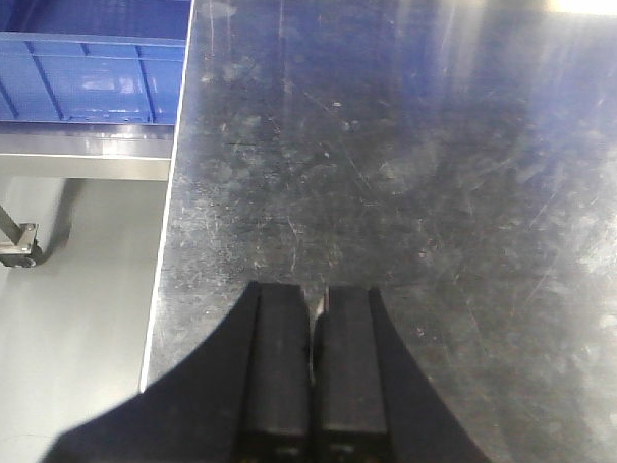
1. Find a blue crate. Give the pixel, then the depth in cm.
(83,59), 66.1 centimeters
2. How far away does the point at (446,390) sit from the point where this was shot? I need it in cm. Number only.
22.9
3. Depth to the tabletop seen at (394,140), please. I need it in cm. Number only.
29.7
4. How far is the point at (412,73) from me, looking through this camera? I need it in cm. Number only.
33.0
